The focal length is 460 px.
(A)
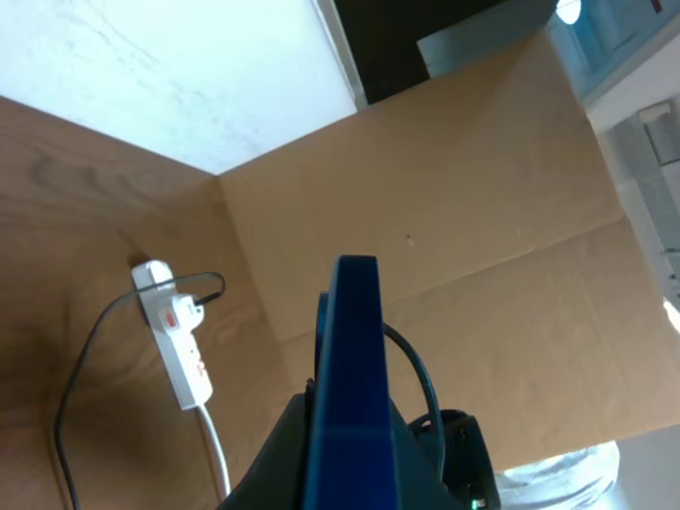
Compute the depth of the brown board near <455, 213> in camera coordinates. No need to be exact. 0.94 m
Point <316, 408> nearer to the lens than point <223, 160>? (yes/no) Yes
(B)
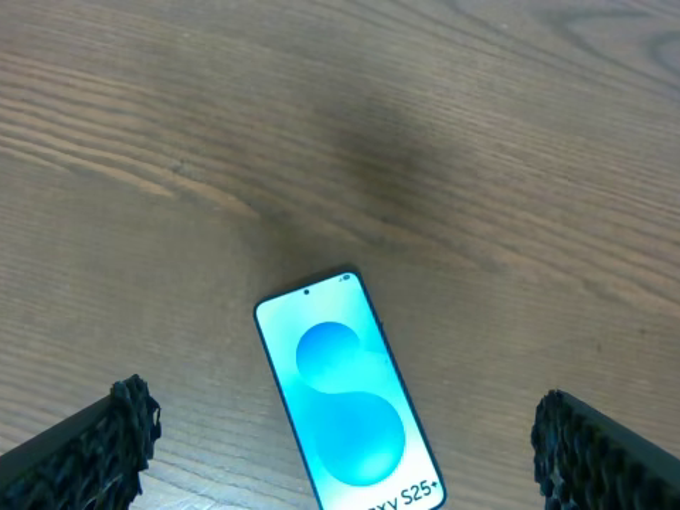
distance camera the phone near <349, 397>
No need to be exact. 0.29 m
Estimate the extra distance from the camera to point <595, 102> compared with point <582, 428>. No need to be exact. 0.31 m
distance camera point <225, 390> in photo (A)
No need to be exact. 0.75 m
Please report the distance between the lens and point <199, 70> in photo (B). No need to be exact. 0.35 m
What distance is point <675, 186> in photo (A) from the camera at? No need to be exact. 2.71 m
